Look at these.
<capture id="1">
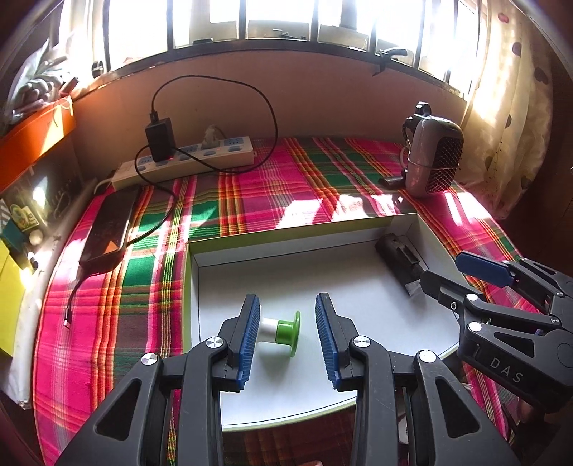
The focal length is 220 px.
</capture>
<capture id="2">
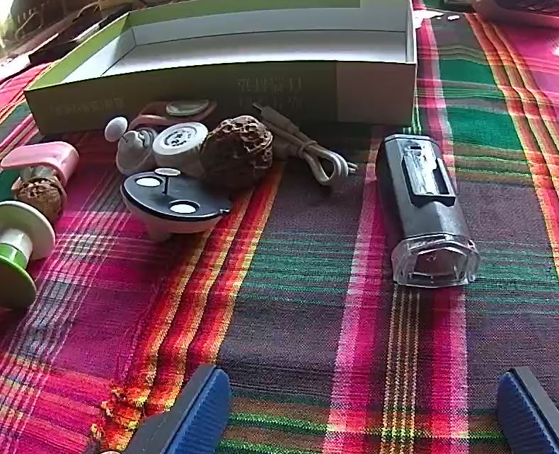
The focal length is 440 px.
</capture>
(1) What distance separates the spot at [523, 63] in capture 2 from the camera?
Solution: about 26.5 centimeters
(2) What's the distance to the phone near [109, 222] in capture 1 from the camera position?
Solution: about 22.6 centimeters
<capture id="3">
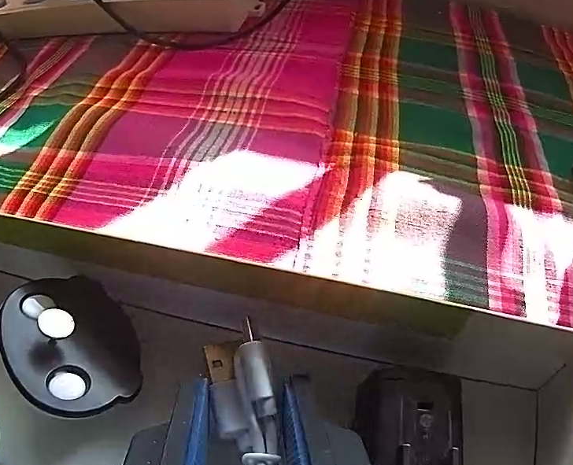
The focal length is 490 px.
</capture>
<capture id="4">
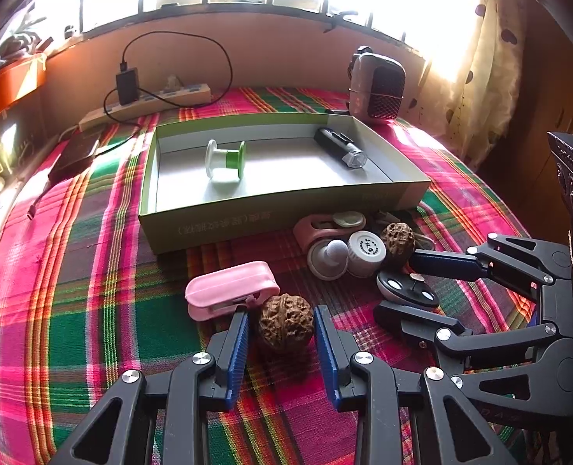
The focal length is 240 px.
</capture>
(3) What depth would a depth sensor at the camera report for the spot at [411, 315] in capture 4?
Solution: about 10.9 centimeters
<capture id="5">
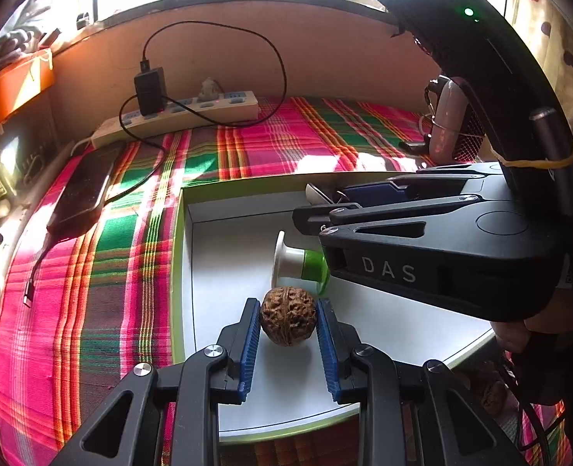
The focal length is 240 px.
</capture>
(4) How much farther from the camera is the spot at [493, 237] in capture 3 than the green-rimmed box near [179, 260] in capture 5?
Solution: 5.5 centimeters
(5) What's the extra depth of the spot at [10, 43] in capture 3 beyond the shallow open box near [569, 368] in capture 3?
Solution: about 17.8 centimeters
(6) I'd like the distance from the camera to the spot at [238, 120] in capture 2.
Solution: about 17.7 centimeters
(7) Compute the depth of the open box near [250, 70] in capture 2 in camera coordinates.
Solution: about 20.6 centimeters
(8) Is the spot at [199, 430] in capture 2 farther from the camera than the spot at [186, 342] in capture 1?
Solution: no
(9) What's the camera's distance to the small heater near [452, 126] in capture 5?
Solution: about 22.9 centimeters
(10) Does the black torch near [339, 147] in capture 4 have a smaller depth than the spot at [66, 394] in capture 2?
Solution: no
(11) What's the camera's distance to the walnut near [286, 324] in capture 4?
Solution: about 10.3 centimeters
